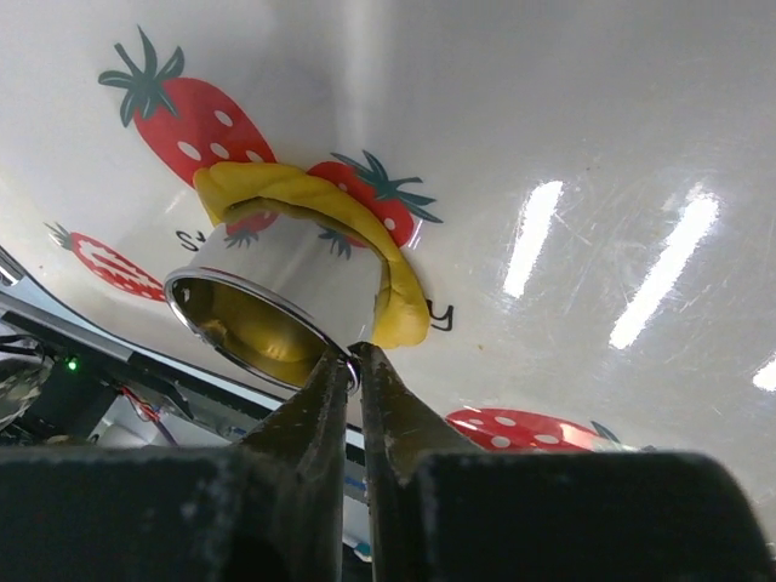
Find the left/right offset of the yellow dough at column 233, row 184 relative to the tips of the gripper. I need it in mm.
left by 32mm

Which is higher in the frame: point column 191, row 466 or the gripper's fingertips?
the gripper's fingertips

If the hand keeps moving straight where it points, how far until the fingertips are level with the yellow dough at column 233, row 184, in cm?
2.9cm

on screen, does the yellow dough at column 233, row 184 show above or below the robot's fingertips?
above

